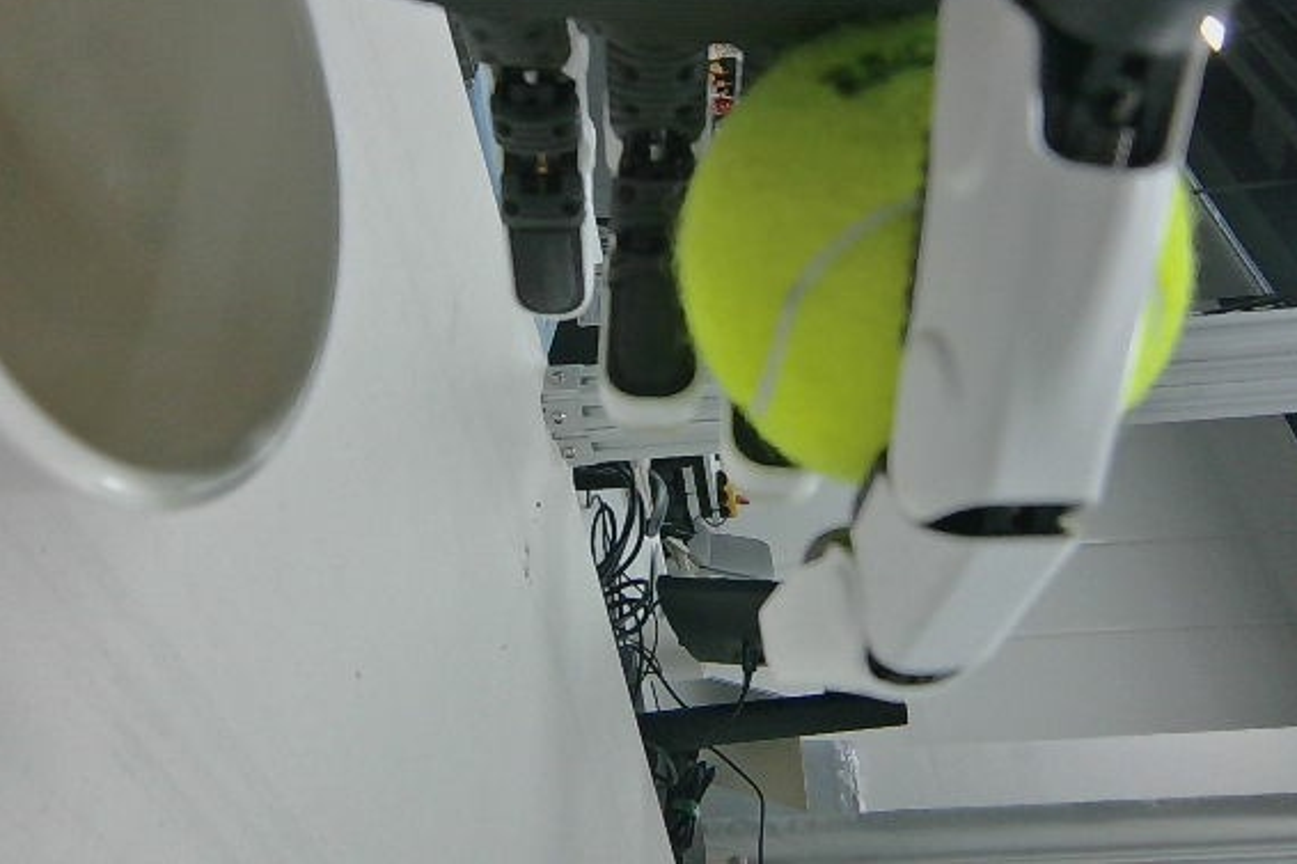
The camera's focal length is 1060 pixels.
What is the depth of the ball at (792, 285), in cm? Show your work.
Physical span ≈ 4.1 cm
Edge pixels: (773, 446), (822, 38)
Span in the image = sqrt((822 - 773)^2 + (446 - 38)^2) = 411 px
Depth = focal length * physical span / span in the image = 1060 * 4.1 / 411 = 10.6 cm
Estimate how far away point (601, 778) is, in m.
0.795
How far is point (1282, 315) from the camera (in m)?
0.625
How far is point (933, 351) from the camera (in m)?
0.082
